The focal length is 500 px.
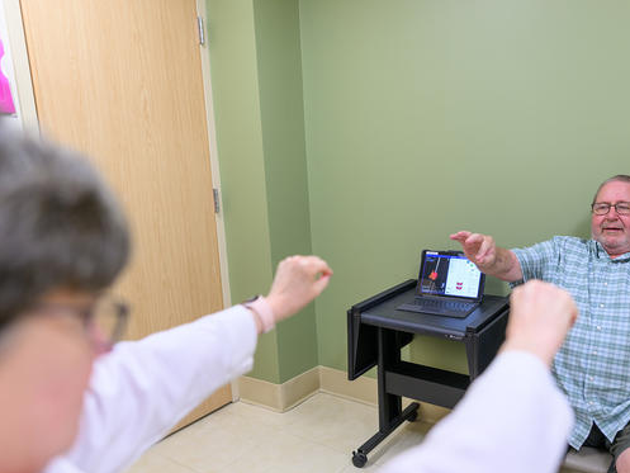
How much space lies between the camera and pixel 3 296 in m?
0.44

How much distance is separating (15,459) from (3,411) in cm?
6

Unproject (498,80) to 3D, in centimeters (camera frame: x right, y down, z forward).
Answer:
(81, -69, 218)

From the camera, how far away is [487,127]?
7.36 feet

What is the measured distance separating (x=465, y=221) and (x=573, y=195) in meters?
0.50

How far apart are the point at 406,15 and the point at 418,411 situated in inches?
79.3

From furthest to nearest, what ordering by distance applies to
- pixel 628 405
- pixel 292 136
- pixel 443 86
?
pixel 292 136
pixel 443 86
pixel 628 405

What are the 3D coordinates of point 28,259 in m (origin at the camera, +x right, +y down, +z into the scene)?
(-0.24, 0.02, 0.45)

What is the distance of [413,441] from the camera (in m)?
2.46

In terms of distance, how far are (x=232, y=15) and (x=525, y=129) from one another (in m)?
1.56

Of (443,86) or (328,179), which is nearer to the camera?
(443,86)

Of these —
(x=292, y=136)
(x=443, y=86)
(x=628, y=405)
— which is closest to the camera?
(x=628, y=405)

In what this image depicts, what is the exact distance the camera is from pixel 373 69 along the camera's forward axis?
2.56 m

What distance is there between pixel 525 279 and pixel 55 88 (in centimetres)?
210

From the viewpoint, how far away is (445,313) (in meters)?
2.06

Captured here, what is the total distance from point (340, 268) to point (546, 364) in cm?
225

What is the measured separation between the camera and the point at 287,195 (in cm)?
279

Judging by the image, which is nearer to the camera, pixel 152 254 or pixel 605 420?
pixel 605 420

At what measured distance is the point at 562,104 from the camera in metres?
2.03

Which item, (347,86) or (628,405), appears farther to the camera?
(347,86)

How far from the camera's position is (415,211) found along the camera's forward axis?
2525 mm

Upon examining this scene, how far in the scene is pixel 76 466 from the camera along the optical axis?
0.78 metres

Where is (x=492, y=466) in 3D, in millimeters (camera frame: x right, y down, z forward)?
(178, 230, 479)
